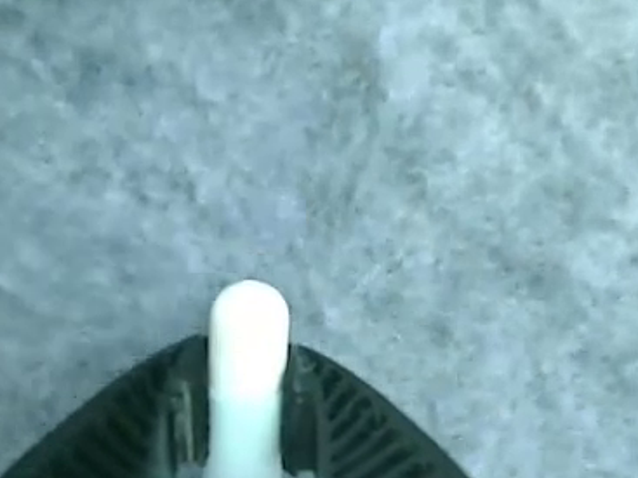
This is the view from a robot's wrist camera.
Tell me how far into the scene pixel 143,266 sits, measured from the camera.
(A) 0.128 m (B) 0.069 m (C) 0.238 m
(A) 0.128 m
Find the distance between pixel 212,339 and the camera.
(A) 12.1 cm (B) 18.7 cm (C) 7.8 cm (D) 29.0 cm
(A) 12.1 cm
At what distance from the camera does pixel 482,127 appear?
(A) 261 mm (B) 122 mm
(B) 122 mm
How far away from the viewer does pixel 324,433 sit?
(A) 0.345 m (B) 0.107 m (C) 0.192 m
(B) 0.107 m
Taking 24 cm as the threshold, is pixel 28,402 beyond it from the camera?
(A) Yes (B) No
(B) No
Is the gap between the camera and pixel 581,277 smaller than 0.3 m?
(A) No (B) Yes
(B) Yes
